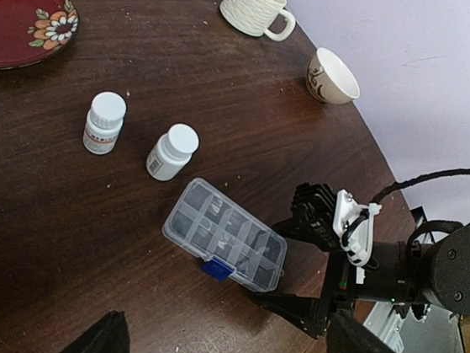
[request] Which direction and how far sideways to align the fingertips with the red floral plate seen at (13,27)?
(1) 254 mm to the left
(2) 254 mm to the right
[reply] 1
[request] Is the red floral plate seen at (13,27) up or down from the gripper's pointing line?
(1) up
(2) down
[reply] 1
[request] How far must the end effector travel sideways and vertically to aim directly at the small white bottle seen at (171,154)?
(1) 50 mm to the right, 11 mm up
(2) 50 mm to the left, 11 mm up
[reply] 2
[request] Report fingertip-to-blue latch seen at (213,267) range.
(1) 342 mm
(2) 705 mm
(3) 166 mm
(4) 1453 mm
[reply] 3
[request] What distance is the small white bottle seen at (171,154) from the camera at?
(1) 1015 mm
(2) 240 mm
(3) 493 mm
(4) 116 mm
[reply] 2
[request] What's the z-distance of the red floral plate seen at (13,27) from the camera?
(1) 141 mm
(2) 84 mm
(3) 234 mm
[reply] 3
